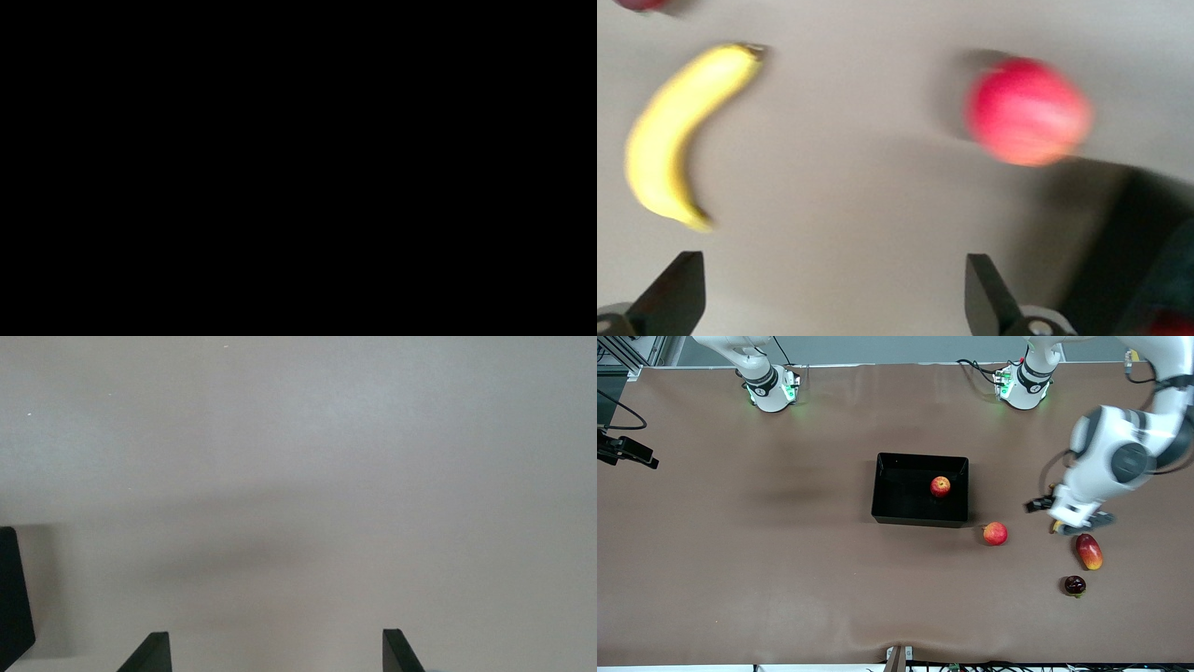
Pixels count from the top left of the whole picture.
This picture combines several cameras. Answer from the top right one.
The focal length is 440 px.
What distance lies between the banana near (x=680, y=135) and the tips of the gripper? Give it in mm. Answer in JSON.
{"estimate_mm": 261}
